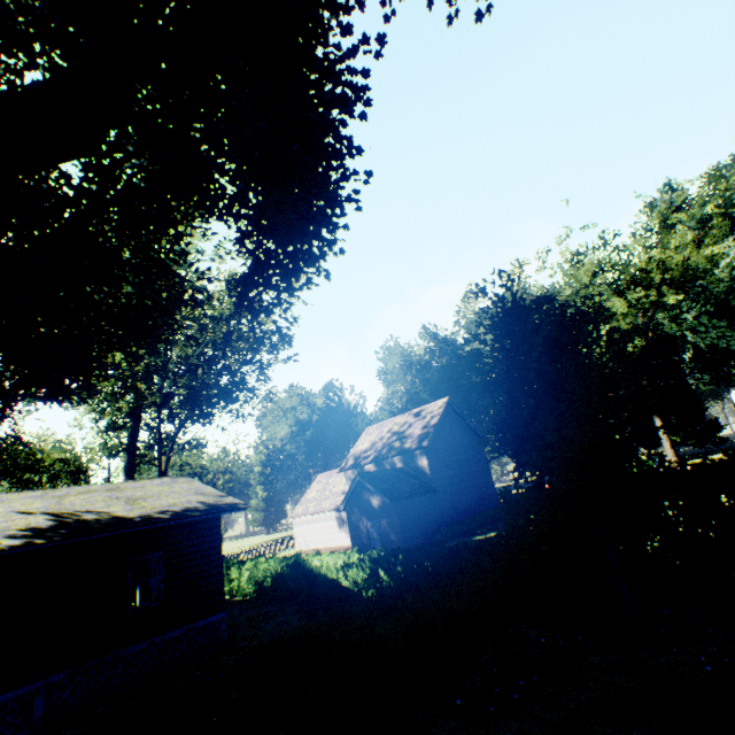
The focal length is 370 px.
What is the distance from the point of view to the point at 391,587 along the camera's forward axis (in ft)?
45.2

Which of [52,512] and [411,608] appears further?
[52,512]

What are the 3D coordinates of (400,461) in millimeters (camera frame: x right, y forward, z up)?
(2869, 32219, -8206)

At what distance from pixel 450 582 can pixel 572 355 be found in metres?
6.85

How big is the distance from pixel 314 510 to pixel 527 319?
35835 millimetres

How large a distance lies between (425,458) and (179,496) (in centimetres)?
2002

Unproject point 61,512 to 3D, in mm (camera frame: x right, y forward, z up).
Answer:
(-10202, 12250, -4843)

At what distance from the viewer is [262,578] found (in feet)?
65.5

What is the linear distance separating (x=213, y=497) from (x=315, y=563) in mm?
5666

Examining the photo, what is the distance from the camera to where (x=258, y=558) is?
2003 centimetres

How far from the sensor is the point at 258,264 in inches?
512

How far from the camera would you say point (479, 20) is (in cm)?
714

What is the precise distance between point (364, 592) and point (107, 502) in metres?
10.8

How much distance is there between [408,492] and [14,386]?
2286 cm

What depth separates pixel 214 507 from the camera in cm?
1371

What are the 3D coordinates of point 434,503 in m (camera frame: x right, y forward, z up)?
(5.31, 29.03, -10.75)

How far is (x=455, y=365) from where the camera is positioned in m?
11.0

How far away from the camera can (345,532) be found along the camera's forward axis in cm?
3603

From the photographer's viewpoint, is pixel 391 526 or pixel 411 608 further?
pixel 391 526

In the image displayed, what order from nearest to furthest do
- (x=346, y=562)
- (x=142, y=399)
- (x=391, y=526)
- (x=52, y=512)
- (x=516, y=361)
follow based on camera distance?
(x=516, y=361)
(x=52, y=512)
(x=346, y=562)
(x=142, y=399)
(x=391, y=526)

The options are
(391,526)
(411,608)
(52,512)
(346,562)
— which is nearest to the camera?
(411,608)

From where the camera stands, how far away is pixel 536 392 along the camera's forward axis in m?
9.84

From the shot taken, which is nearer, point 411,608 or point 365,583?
point 411,608
